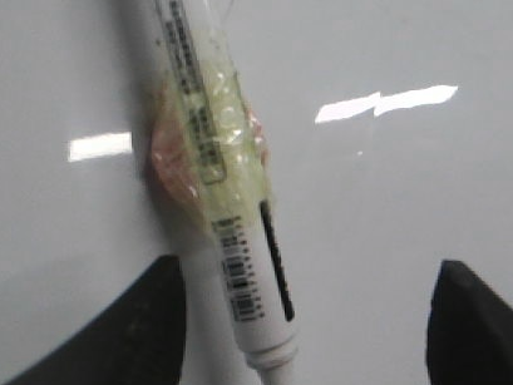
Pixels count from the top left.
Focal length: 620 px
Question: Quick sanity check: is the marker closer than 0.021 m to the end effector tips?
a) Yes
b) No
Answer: b)

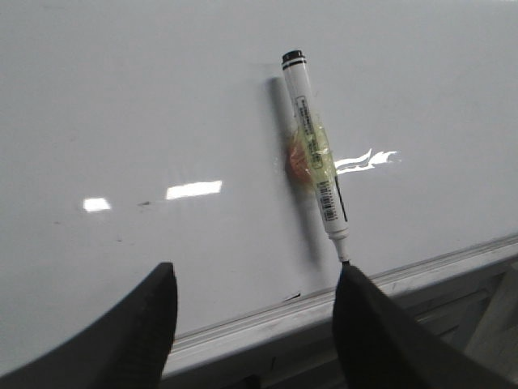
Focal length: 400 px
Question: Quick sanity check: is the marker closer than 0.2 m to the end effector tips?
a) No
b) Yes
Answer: b)

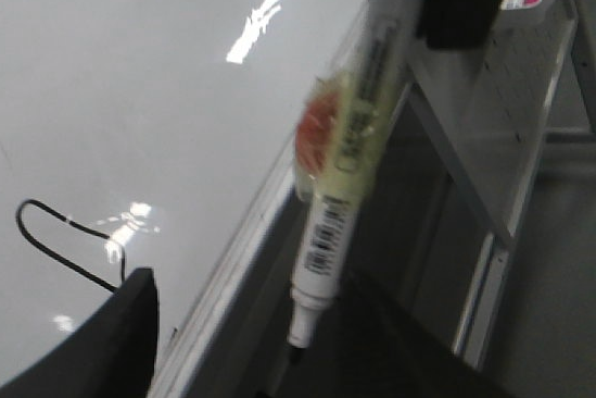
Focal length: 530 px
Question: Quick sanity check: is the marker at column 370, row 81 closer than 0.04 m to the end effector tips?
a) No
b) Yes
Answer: a)

